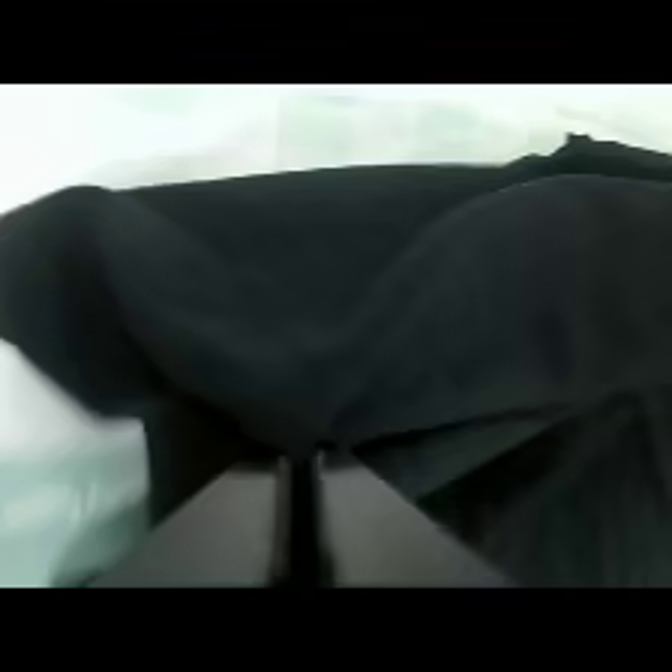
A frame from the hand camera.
Quick one: depth of the surface at <178, 142>? [cm] Tell me briefly.
The camera is 27.3cm from the surface at <178, 142>.

Let me know whether the surface at <40, 445> is farther from the camera than 50cm.
No

What is the depth value of the surface at <634, 118>? [cm] Tell me briefly.
Somewhere near 43.0cm.

